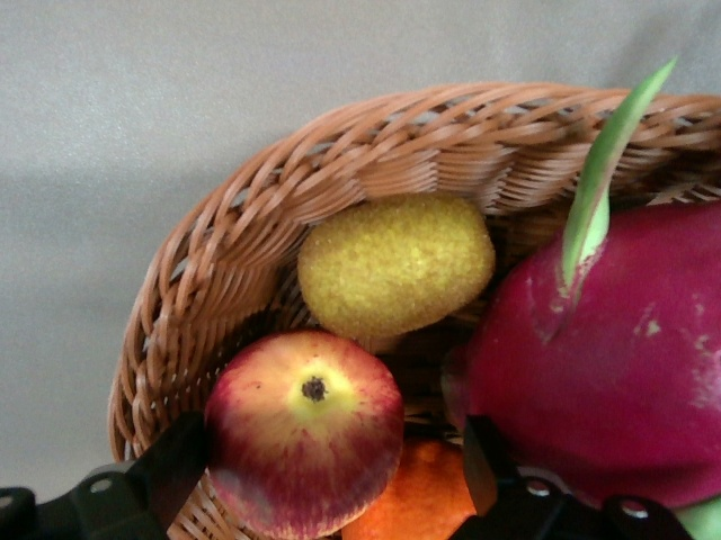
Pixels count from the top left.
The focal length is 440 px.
1. How far is the dragon fruit at column 615, row 360 from the end of the gripper fingers? In millimeters, please. A rough figure will do.
102 mm
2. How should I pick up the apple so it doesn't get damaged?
Grip gently to avoid bruising.
3. Calculate the tool-frame translation, excluding approach, that aligns the gripper with the yellow fruit at column 393, row 264. In millimeters, please. A rough figure will do.
19 mm to the right / 68 mm up
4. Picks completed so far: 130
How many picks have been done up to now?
130 picks
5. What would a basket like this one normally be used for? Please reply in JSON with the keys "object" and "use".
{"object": "basket", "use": "holding and carrying things"}
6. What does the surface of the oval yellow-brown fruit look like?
It looks fuzzy and finely speckled.
7. How far is the apple at column 305, row 429 laterally from where the fingertips are? In millimeters, please. A rough figure will do.
7 mm to the left
